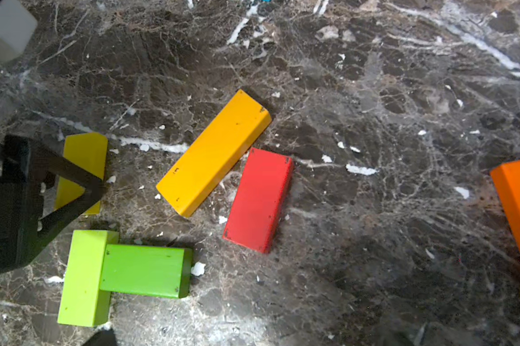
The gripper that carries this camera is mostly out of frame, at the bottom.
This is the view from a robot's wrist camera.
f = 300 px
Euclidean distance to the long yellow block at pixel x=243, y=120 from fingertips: 14.2 centimetres
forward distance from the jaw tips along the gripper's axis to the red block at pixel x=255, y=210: 9.9 centimetres
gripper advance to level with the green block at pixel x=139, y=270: 9.0 centimetres
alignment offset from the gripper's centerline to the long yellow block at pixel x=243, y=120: left by 0.2 centimetres; up by 2.7 centimetres
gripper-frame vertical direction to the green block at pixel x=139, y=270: down
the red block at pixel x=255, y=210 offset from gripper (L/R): right by 0.6 centimetres
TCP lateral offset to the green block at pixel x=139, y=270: left by 7.1 centimetres
